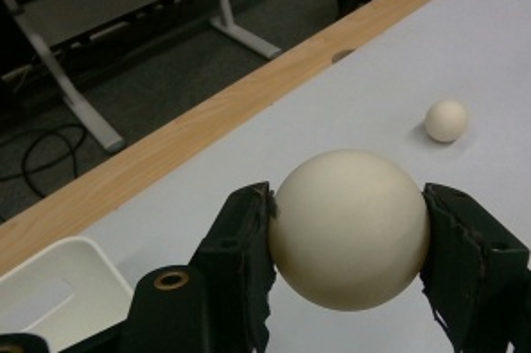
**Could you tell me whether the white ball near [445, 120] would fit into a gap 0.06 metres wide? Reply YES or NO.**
YES

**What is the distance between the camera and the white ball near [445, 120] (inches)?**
approximately 14.2 inches

